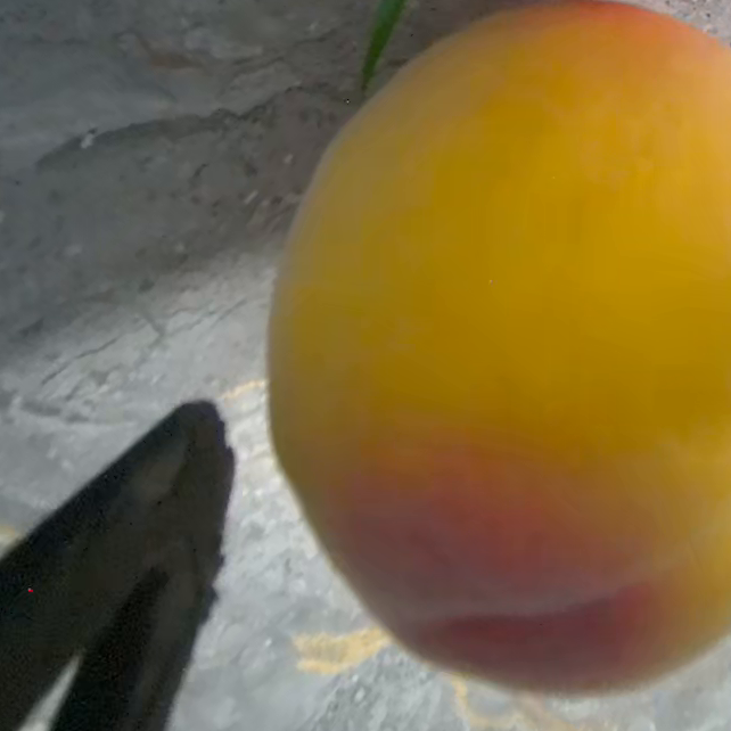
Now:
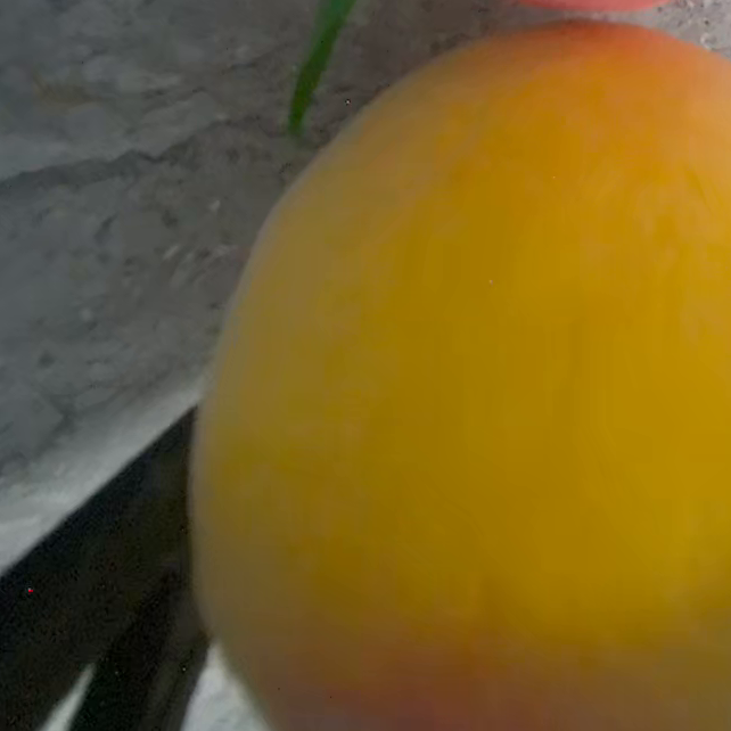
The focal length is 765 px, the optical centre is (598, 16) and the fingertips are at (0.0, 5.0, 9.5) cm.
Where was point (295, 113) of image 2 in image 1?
[361, 84]
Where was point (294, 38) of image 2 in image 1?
[356, 17]
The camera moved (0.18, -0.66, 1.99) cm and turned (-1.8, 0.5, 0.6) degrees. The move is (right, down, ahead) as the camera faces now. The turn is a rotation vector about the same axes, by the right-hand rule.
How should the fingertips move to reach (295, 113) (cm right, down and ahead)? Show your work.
In image 1: (361, 84)
Lens distortion: small
Corrected for the turn = (361, 84) rotated by (1.8, -0.5, -0.6) degrees = (355, 63)
Disparity in x = 355 - 295 = 60 px
Pixels from centre = 355 - 598 = -243 px
Depth = (focal length * move right - pixels from centre * move ahead) / disparity = (765 * 0.18 - (-243) * 1.99) / 60 = (137.7 - (-483.57)) / 60 = 621.27 / 60 = 10.4 cm
Right of the camera = (x - centre x) * depth / focal length = (295 - 598) * 10.4 / 765 = -4.1 cm
Down from the camera = (y - centre y) * depth / focal length = (113 - 16) * 10.4 / 765 = 1.3 cm
From the fingertips = (right, down, depth) - fingertips = (-4.1, 1.3, 10.4) - (0.0, 5.0, 9.5) = (-4.1, -3.7, 0.9) cm
If I closed now, would that point be between the fingertips? no
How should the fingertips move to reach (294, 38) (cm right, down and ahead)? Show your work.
In image 1: (356, 17)
Lens distortion: small
Corrected for the turn = (356, 17) rotated by (1.8, -0.5, -0.6) degrees = (348, -4)
Disparity in x = 348 - 294 = 54 px
Pixels from centre = 348 - 598 = -250 px
Depth = (focal length * move right - pixels from centre * move ahead) / disparity = (765 * 0.18 - (-250) * 1.99) / 54 = (137.7 - (-497.5)) / 54 = 635.2 / 54 = 11.8 cm
Right of the camera = (x - centre x) * depth / focal length = (294 - 598) * 11.8 / 765 = -4.7 cm
Down from the camera = (y - centre y) * depth / focal length = (38 - 16) * 11.8 / 765 = 0.3 cm
From the fingertips = (right, down, depth) - fingertips = (-4.7, 0.3, 11.8) - (0.0, 5.0, 9.5) = (-4.7, -4.7, 2.3) cm
If I closed now, would that point be between the fingertips? no
